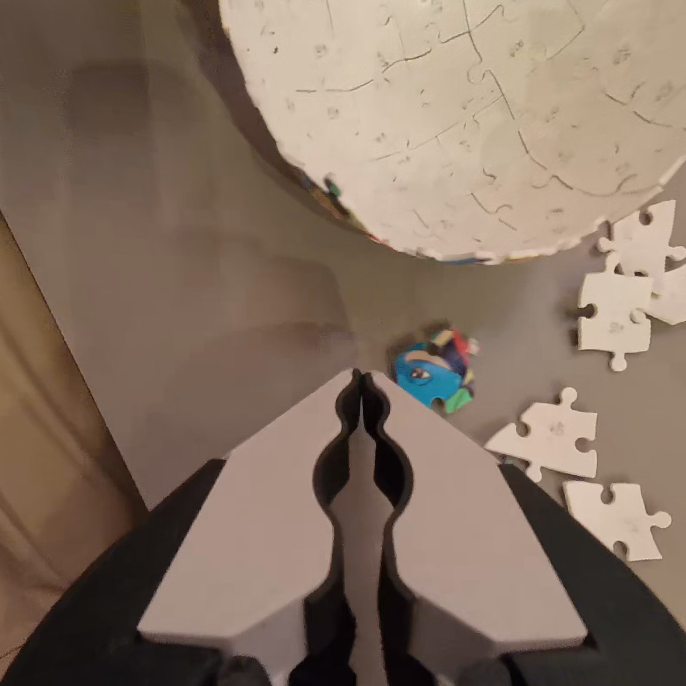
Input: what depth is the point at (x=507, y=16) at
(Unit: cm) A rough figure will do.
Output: ~18cm
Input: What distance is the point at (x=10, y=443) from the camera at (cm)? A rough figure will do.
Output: ~17cm
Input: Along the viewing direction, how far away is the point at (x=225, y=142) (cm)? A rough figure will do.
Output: ~19cm
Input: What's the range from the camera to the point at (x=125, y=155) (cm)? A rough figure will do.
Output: ~19cm
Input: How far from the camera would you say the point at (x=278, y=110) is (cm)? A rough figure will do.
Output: ~15cm
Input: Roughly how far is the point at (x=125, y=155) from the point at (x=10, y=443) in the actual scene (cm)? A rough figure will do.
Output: ~11cm
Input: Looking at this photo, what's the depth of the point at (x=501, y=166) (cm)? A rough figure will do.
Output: ~17cm
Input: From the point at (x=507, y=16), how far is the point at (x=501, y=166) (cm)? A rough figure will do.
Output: ~5cm
